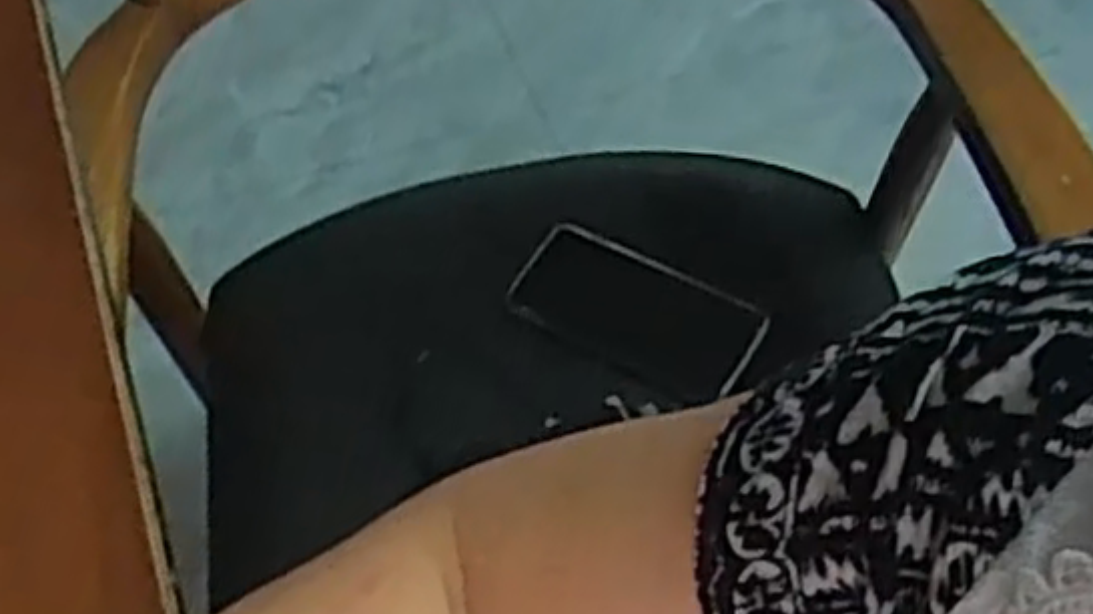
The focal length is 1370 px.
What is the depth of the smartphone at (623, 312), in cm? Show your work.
Edges: (528, 259), (746, 369)
Actual span across the view: about 16.5 cm
Span in pixels = sqrt((746 - 528)^2 + (369 - 259)^2) = 244 px
Depth = focal length * actual span / span in pixels = 1370 * 16.5 / 244 = 92.6 cm
